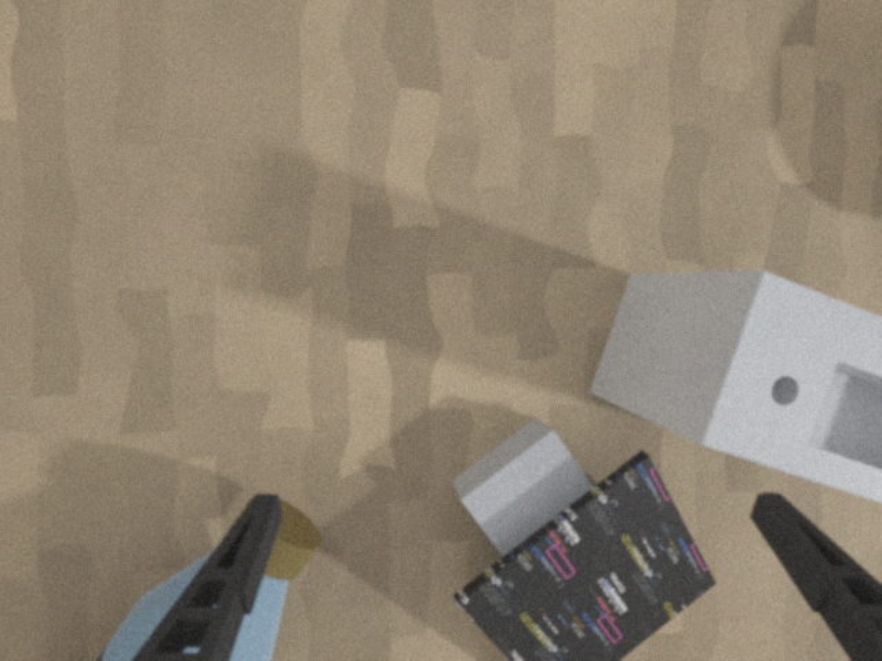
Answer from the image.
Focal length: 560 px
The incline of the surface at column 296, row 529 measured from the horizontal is 90 deg.
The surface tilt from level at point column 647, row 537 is 17 deg.
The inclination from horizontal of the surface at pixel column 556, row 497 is 0 deg.
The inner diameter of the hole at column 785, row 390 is 0.9 centimetres.
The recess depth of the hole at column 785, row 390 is 0.8 centimetres.
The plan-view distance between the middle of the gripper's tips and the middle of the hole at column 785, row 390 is 9.1 centimetres.
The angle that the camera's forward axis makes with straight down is 10 deg.
